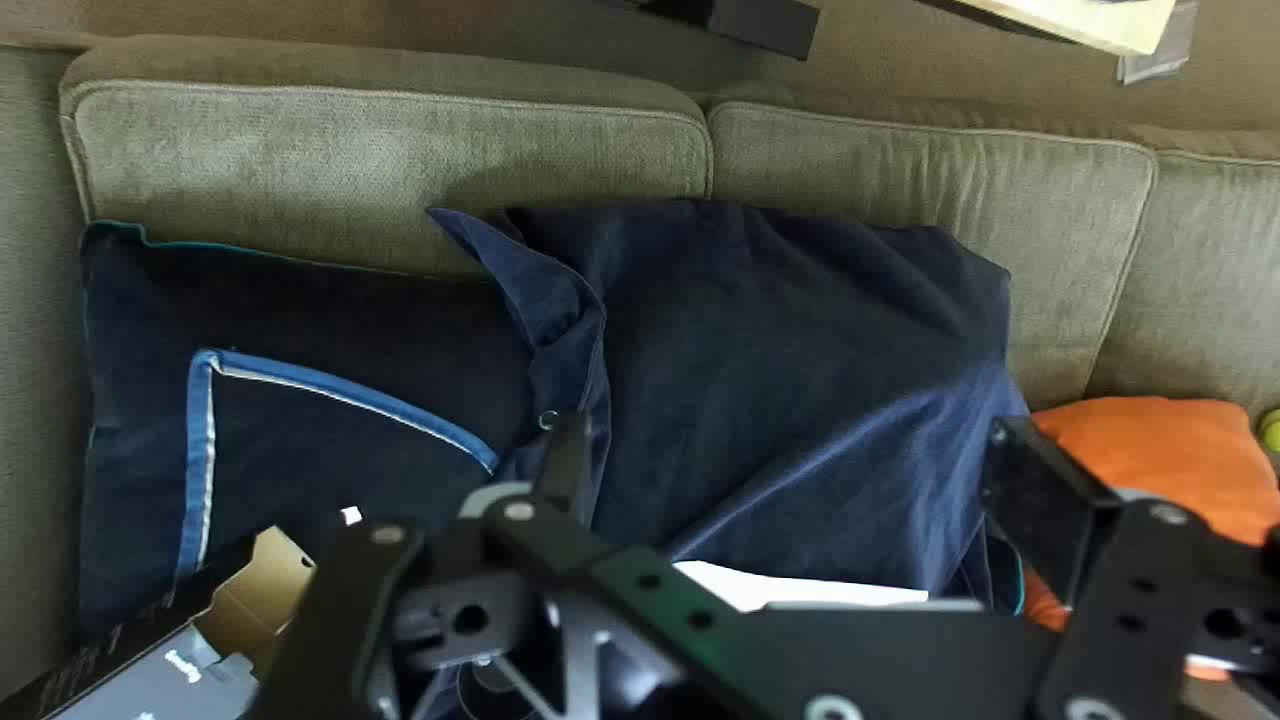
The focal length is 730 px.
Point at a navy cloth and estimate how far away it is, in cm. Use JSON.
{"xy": [771, 343], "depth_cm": 65.2}
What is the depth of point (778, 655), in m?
0.08
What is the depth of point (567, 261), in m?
0.67
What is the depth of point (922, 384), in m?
0.64
